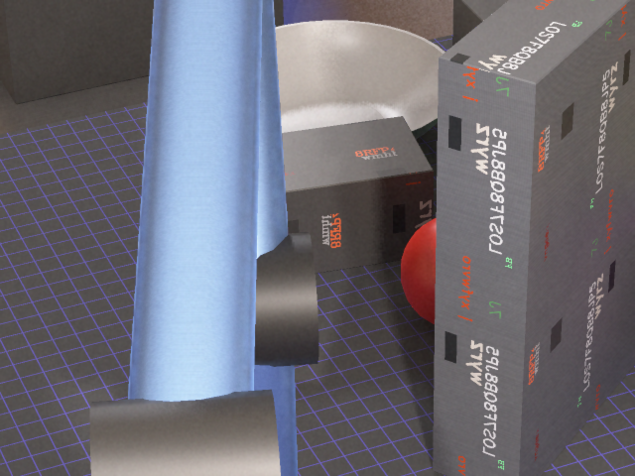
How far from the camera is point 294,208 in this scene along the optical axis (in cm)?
136.9

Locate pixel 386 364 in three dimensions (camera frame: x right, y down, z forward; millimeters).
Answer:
(44, 80, 1315)

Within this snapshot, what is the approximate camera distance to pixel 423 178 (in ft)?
4.530

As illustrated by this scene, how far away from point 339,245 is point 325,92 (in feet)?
0.780

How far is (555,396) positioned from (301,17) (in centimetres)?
238.5

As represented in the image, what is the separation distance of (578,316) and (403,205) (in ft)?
0.731

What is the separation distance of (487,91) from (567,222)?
10.9cm

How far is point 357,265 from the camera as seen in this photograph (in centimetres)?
140.6

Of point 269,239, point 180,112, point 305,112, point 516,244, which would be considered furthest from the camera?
point 305,112

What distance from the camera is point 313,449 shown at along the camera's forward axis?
124.5cm

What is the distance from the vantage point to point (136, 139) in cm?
155.6

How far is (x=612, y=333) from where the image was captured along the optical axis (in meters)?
1.255

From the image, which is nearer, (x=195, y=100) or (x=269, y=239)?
(x=195, y=100)

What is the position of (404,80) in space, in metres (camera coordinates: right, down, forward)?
(0.066, -0.120, 1.589)

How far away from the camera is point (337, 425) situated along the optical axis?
1.264 m

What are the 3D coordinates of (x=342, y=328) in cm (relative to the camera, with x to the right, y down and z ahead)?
(1.6, 5.9, 134.8)

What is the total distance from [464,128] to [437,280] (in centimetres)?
10.3

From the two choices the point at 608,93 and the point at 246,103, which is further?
the point at 608,93

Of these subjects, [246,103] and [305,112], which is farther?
[305,112]

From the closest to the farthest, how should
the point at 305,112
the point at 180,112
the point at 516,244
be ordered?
the point at 180,112 < the point at 516,244 < the point at 305,112

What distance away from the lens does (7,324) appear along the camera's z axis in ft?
4.459

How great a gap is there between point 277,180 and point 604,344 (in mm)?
308

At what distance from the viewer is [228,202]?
87.9 cm
